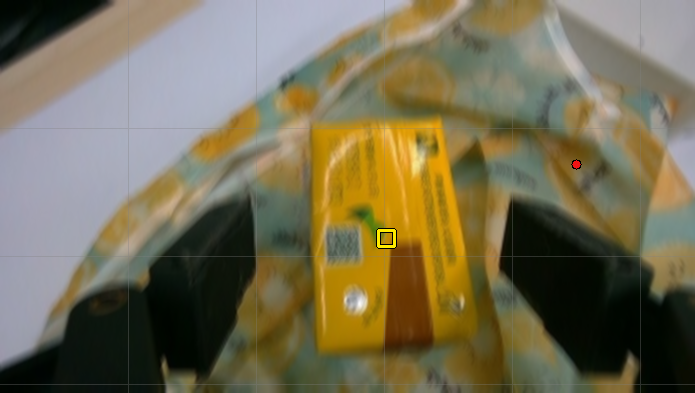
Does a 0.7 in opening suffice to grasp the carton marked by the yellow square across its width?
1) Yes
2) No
2
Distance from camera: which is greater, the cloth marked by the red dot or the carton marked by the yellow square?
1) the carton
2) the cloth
2
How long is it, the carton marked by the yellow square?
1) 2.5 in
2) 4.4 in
1
